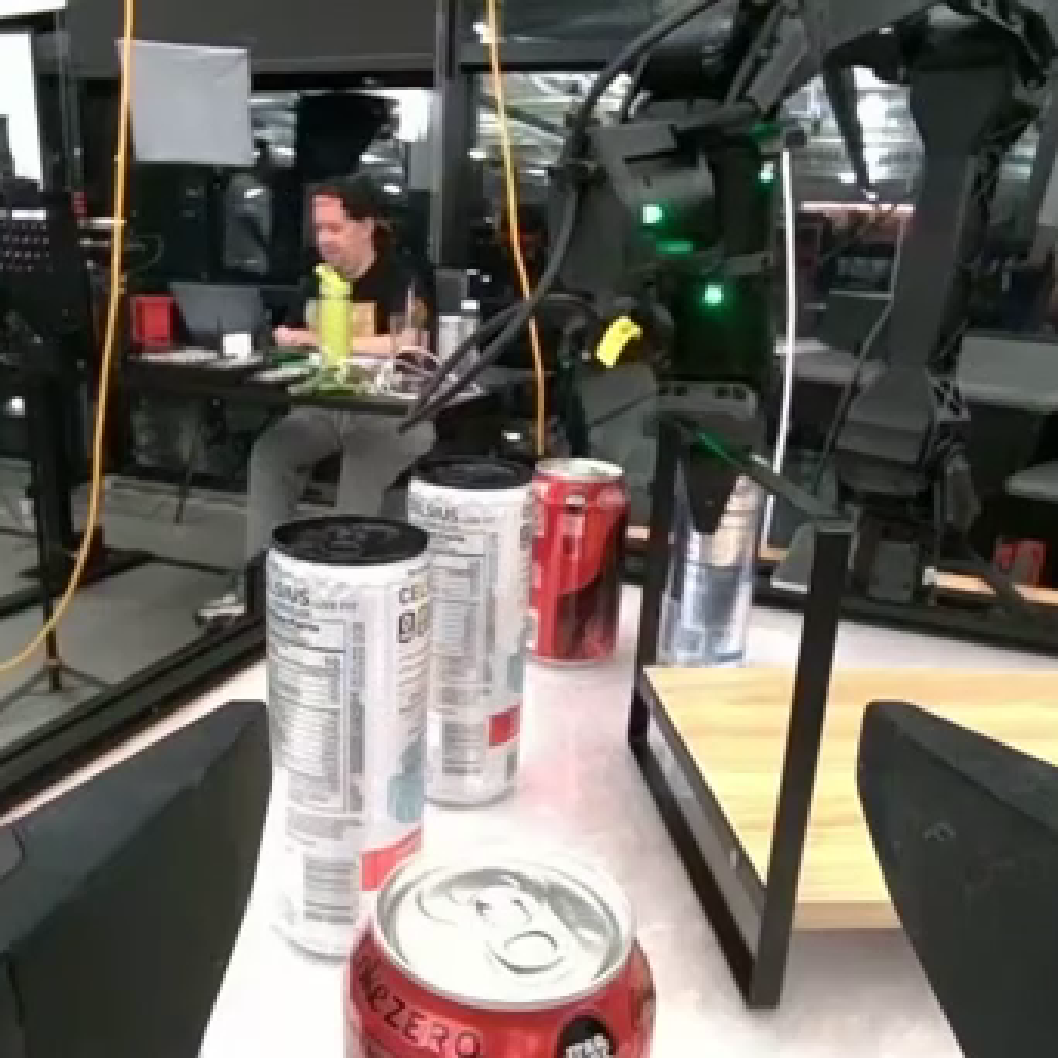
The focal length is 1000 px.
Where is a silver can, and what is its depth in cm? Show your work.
Position in the image: (468, 490)
Endpoints: (471, 459), (471, 802)
Span in pixels = 802 - 459 = 343 px
Physical span ~ 16.2 cm
Distance from the camera = focal length * physical span / span in pixels = 1000 * 16.2 / 343 = 47.2 cm
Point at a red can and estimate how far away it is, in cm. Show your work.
Position in the image: (576, 484)
Endpoints: (574, 664), (583, 460)
Span in pixels = sqrt((583 - 574)**2 + (664 - 460)**2) = 204 px
Physical span ~ 13.2 cm
Distance from the camera = focal length * physical span / span in pixels = 1000 * 13.2 / 204 = 64.7 cm
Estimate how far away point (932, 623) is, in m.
0.726
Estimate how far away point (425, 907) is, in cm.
23.2
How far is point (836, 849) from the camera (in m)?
0.368
